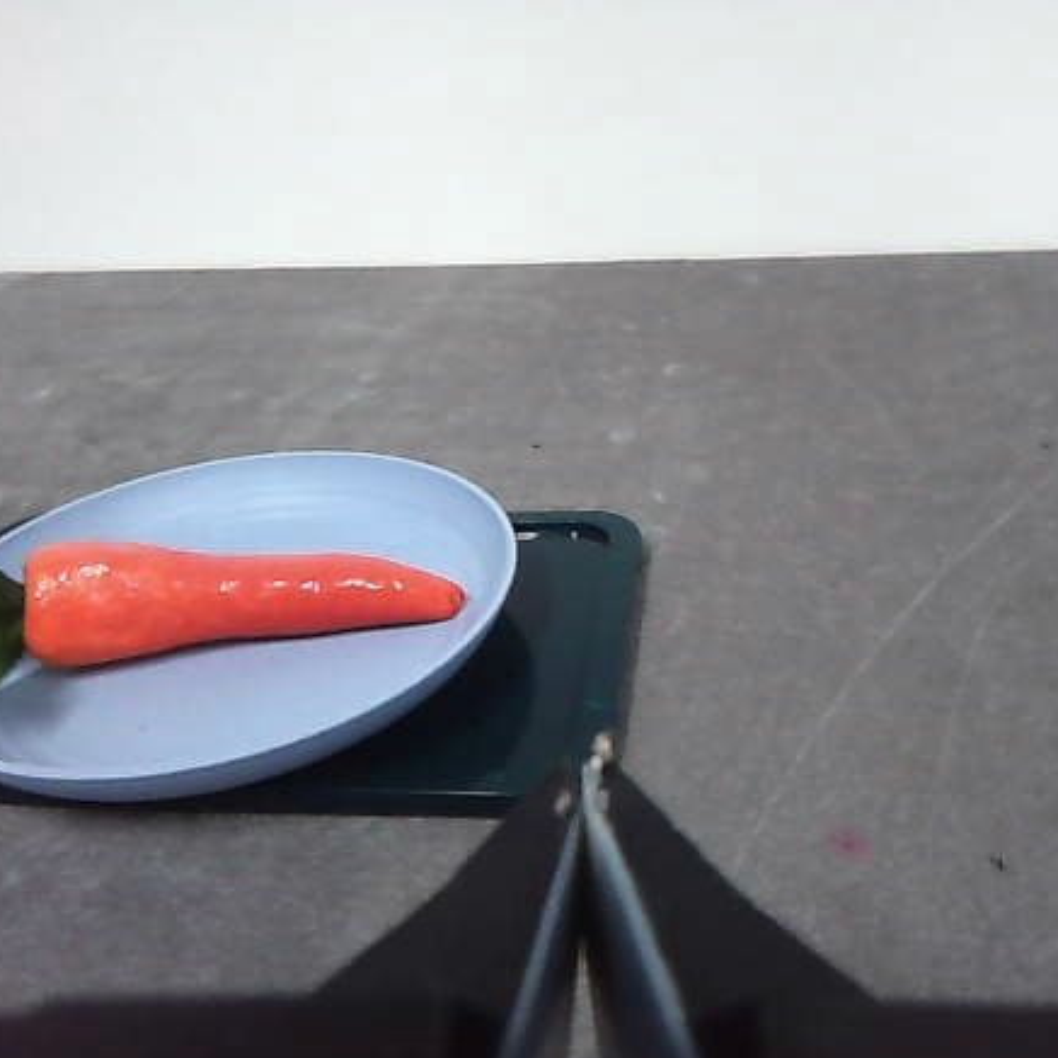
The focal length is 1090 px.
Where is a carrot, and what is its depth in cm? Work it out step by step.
Position in the image: (105, 599)
Opposite edges: (25, 604), (461, 604)
Span in pixels = 461 − 25 = 436 px
Actual span ≈ 13.3 cm
Distance from the camera = focal length × actual span / span in pixels = 1090 × 13.3 / 436 = 33.2 cm
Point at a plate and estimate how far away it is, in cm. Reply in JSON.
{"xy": [221, 715], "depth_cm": 33.4}
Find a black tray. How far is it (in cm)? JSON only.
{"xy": [545, 683], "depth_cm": 34.3}
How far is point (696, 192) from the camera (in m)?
0.692
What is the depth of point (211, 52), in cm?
68.3
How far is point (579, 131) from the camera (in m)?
0.682
